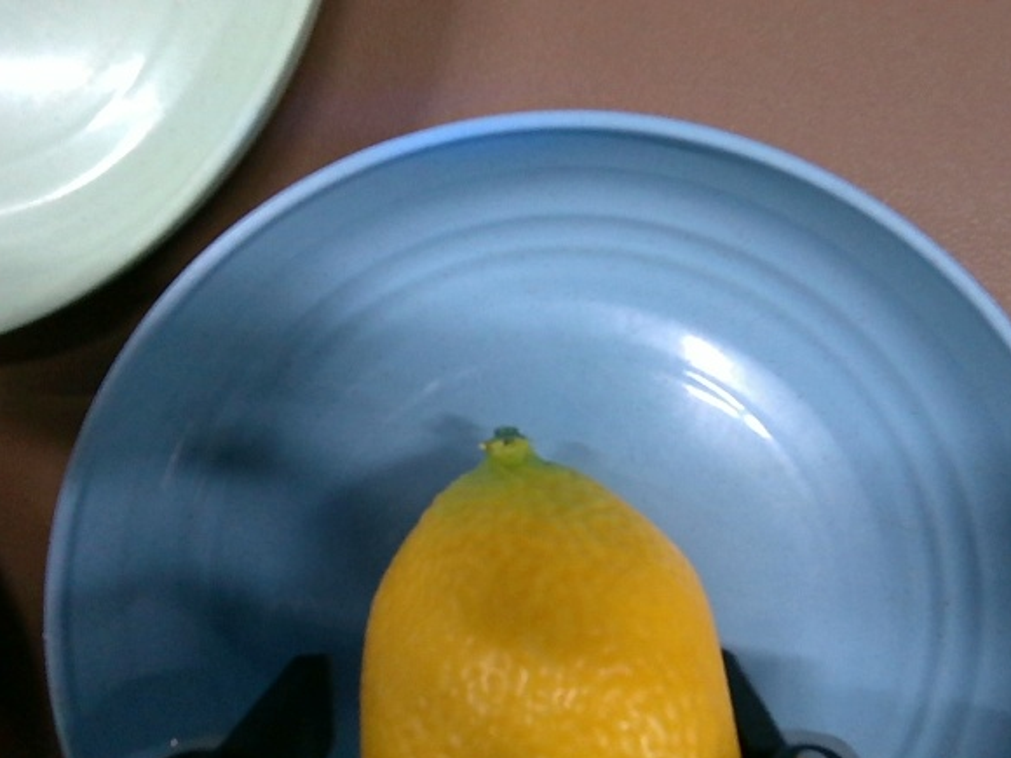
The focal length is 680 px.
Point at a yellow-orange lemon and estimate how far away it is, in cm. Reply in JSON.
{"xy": [548, 595], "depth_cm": 8.8}
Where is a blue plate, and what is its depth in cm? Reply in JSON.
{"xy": [731, 314], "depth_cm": 12.8}
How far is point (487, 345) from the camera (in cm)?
13.3
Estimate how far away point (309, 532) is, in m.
0.142
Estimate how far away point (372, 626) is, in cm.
9.9
